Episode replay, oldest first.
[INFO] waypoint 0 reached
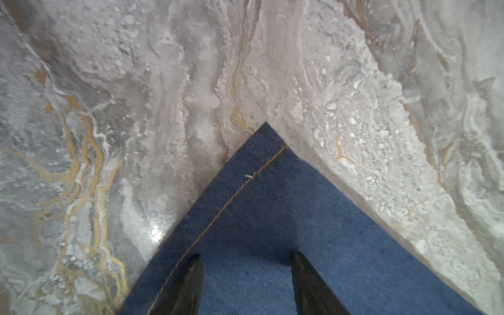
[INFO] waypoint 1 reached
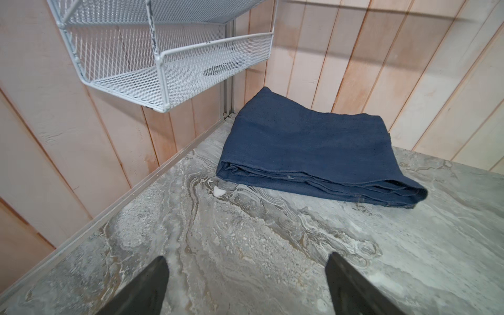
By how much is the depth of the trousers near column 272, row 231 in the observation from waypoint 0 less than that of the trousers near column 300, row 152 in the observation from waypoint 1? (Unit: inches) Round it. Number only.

9

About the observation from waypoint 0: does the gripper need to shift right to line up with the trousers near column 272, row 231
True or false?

True

